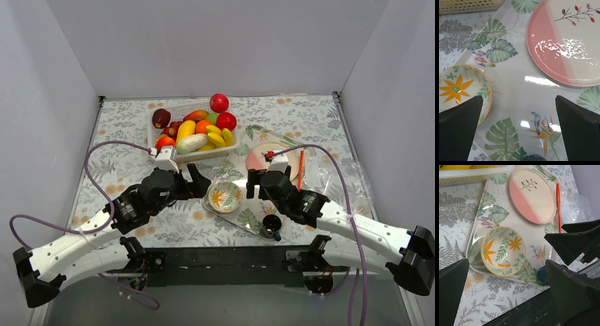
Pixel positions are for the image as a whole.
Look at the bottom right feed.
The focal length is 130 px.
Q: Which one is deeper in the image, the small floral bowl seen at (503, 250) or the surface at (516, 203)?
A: The surface at (516, 203)
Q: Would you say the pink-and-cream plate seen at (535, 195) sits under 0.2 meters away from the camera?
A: Nope
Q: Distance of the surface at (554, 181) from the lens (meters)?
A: 0.568 meters
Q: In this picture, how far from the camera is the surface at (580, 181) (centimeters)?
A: 70.4 centimeters
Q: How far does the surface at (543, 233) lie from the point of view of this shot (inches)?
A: 18.7 inches
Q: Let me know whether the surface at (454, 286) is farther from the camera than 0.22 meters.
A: Nope
